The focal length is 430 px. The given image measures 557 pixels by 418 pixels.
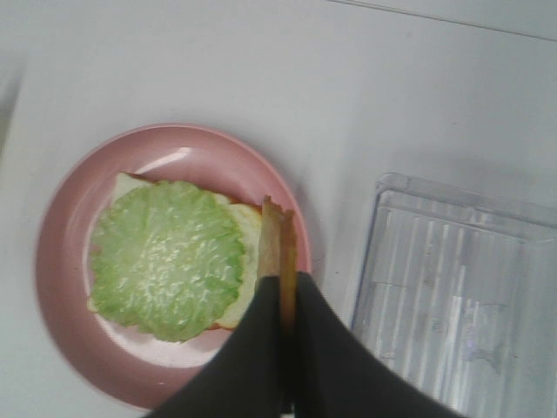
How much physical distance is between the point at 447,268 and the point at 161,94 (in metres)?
0.27

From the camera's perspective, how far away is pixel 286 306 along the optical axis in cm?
10.1

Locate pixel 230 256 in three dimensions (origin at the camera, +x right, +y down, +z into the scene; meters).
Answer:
(-0.035, 0.046, 0.316)

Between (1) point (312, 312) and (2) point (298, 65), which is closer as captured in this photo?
(1) point (312, 312)

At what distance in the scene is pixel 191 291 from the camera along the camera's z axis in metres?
0.32

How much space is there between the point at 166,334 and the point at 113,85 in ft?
0.69

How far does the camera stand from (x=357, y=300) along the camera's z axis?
33.4cm

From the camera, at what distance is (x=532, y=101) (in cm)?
34.7

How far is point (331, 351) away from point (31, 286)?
348mm

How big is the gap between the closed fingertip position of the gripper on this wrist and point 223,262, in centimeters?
20.1

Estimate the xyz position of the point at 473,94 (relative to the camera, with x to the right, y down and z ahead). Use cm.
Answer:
(15.5, -7.9, 35.1)

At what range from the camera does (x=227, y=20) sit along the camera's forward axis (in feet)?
1.23

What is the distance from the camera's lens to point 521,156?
34.1 centimetres

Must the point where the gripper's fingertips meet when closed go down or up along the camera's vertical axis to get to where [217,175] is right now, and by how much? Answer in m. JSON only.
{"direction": "up", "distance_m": 0.046}

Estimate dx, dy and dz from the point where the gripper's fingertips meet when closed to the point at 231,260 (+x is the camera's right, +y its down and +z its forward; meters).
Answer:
(-0.035, 0.018, 0.196)

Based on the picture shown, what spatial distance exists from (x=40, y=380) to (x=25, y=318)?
0.164 ft

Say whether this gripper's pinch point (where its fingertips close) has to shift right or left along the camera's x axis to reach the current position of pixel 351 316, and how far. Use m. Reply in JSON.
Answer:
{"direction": "right", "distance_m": 0.055}

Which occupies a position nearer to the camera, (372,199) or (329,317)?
(329,317)

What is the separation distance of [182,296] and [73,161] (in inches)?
5.98

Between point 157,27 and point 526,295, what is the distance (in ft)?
1.20

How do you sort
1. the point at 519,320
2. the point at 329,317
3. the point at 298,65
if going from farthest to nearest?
the point at 298,65 → the point at 519,320 → the point at 329,317

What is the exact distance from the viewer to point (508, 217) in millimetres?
331

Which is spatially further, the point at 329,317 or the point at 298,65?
the point at 298,65

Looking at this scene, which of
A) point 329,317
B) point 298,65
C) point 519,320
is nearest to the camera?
point 329,317

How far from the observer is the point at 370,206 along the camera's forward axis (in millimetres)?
344

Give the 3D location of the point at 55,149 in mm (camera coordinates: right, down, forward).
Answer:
(-188, -37, 370)

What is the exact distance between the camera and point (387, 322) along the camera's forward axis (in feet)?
1.08
